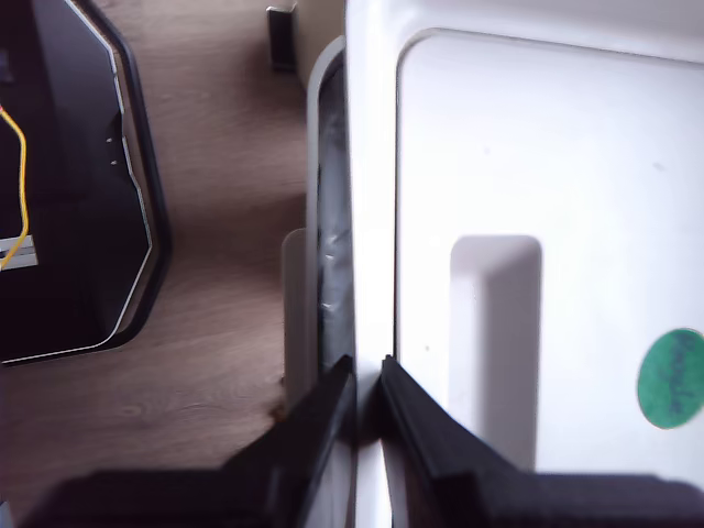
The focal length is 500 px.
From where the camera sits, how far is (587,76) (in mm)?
192

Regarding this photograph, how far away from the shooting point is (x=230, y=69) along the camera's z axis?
2.674 ft

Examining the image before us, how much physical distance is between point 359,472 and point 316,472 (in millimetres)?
47

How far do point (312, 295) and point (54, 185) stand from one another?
2.103ft

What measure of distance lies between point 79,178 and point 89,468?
0.51 metres

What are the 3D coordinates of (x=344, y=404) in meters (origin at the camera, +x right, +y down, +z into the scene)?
(-0.003, 0.029, 0.102)

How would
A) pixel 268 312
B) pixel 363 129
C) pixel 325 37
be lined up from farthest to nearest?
1. pixel 268 312
2. pixel 325 37
3. pixel 363 129

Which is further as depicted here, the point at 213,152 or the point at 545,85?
the point at 213,152

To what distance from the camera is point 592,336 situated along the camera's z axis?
0.20 meters

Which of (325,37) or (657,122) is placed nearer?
(657,122)

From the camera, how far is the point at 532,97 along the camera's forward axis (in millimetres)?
188

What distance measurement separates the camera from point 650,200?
0.678ft

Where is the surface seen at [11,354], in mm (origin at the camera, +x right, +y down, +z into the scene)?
(-480, 126, 695)

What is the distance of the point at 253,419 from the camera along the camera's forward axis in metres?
0.90

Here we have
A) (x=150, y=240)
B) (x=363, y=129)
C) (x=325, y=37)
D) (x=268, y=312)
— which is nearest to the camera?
(x=363, y=129)

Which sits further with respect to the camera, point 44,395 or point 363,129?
point 44,395

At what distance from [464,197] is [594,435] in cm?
11.5

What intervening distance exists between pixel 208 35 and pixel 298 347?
2.428 ft

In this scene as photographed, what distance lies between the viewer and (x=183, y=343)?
86.5 cm

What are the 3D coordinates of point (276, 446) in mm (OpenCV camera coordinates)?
(-14, 31, 85)

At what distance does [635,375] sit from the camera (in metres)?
0.21

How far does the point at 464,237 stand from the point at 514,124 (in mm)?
46

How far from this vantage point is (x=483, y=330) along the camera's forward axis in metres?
0.20
